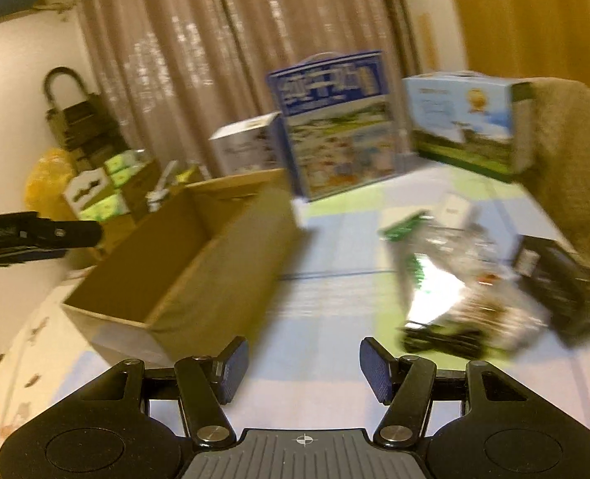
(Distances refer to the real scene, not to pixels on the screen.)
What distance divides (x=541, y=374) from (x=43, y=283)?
1999 mm

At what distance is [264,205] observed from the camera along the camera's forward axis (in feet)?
1.402

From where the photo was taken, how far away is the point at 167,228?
20.61 inches

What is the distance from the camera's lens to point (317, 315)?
15.03 inches

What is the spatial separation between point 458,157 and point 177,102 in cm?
160.1

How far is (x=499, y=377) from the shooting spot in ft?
0.221

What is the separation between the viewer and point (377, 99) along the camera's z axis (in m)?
0.556

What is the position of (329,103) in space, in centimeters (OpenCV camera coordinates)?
(6.3, -25.9, 55.0)

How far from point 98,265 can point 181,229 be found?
0.623ft

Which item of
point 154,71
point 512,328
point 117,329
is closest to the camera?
point 512,328

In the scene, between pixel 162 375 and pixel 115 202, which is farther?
pixel 115 202

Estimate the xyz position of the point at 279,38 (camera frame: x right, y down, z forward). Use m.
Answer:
(-0.086, -1.029, 1.344)

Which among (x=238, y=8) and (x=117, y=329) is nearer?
(x=117, y=329)

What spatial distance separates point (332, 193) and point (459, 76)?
1.262ft

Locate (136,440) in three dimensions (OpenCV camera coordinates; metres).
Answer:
(-0.033, 0.039, 0.047)

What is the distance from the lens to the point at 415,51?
1204mm

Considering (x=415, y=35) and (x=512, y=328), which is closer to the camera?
(x=512, y=328)

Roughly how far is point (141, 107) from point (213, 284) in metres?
1.882

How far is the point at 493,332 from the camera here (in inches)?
9.56

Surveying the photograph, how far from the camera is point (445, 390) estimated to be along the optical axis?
0.248 feet

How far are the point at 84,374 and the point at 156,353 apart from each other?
0.264 metres

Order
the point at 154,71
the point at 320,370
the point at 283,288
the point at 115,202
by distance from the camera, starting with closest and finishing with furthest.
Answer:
the point at 320,370 < the point at 283,288 < the point at 115,202 < the point at 154,71

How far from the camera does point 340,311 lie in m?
0.376
